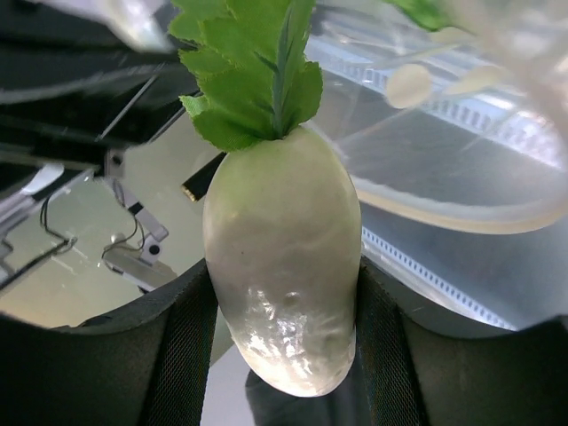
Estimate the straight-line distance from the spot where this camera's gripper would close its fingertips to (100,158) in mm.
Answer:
121

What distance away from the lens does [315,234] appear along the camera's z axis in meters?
0.10

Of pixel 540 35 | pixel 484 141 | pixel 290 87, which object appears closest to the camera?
pixel 290 87

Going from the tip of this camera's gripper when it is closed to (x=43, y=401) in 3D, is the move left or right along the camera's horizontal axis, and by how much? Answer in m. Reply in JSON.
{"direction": "left", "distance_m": 0.040}

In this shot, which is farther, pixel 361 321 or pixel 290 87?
pixel 361 321

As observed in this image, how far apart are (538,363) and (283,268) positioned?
0.07 metres

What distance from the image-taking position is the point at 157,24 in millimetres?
146

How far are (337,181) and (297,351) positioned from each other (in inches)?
2.52

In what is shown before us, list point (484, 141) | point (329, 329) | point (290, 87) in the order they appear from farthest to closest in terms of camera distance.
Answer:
1. point (484, 141)
2. point (329, 329)
3. point (290, 87)

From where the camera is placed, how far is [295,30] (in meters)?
0.09

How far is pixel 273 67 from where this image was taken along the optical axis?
94 millimetres

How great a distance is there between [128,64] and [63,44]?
0.02 metres

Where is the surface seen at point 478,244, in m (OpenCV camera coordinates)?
(0.285, 0.044, 0.516)

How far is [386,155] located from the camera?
512mm

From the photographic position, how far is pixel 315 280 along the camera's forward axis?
112 mm

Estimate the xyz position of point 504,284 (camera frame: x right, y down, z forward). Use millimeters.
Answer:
(340, 109, 539)

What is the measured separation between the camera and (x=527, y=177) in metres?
0.36

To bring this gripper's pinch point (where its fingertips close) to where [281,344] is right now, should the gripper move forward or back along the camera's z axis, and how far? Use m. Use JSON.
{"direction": "back", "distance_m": 0.026}

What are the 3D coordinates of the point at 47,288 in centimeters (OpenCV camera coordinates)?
(-97.8, 29.9, 139.4)

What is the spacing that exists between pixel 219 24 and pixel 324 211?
0.06 m

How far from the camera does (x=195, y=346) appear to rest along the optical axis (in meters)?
0.11

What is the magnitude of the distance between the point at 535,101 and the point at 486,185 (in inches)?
5.02

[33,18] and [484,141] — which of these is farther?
[484,141]

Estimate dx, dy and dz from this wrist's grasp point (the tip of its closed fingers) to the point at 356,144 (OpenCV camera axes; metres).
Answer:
(0.109, -0.129, 0.398)

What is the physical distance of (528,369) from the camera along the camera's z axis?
0.06 m

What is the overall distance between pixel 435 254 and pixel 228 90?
60.4 centimetres

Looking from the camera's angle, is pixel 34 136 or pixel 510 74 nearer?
pixel 34 136
